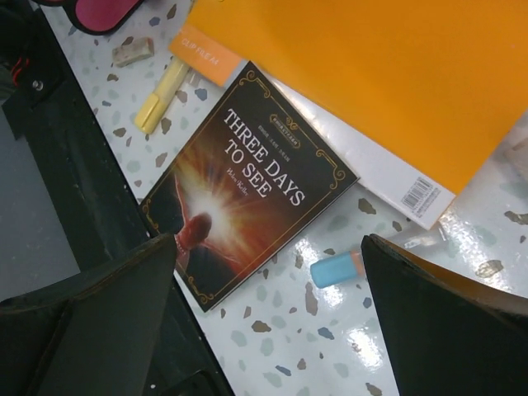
If the gripper moved left, as seen from its wrist camera, would that carry it toward the yellow marker @ 149,115?
Options: no | yes
Answer:
yes
To get the yellow marker @ 149,115 closer to the gripper, should someone slide it right or left in the camera image?
Options: left | right
Answer:
right
Measuring distance in pixels from the image's bottom edge, which of the yellow marker @ 149,115 or the eraser @ 140,49 is farther?
Options: the yellow marker | the eraser
Answer:
the eraser
